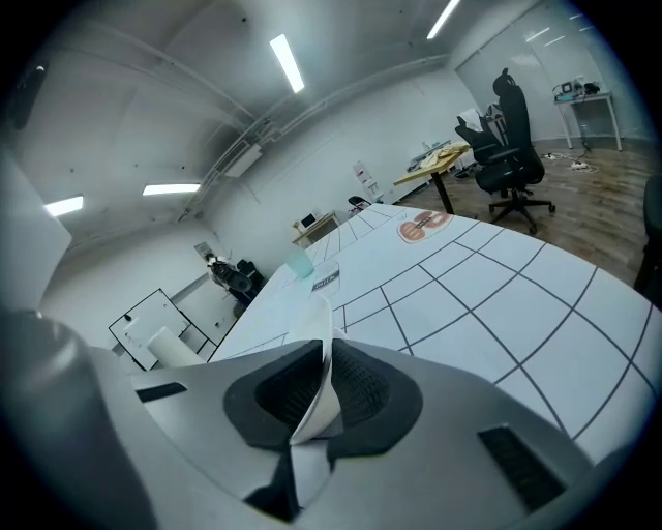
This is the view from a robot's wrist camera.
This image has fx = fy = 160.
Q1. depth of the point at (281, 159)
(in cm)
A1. About 327.8cm

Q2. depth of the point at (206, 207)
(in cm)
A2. About 383.8cm

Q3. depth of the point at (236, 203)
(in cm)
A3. About 374.9cm

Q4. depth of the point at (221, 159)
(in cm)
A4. About 257.4cm

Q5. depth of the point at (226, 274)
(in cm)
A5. About 239.5cm

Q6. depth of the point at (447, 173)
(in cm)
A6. About 309.2cm

